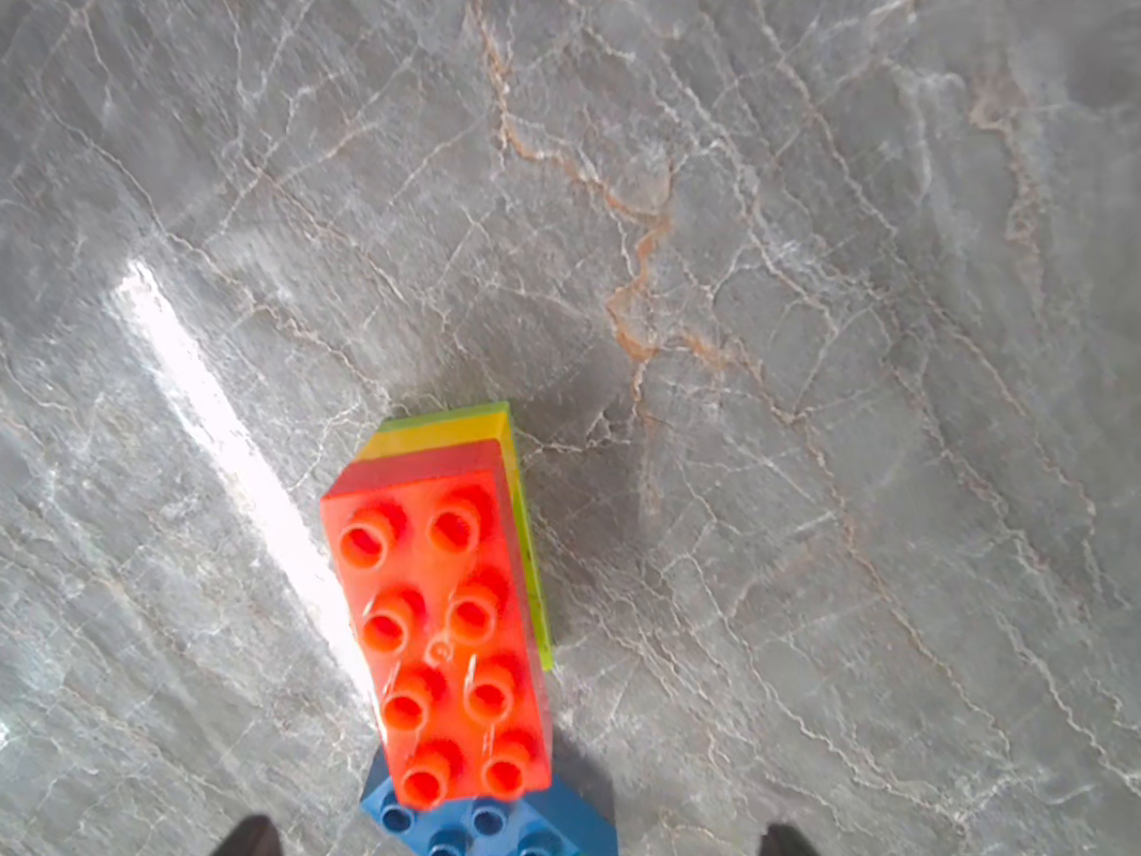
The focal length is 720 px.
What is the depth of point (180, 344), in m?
0.17
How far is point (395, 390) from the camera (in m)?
0.17
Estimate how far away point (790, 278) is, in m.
0.16
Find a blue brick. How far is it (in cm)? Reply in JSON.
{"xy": [495, 846], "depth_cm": 18.4}
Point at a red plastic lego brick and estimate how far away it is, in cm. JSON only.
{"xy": [423, 543], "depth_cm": 13.1}
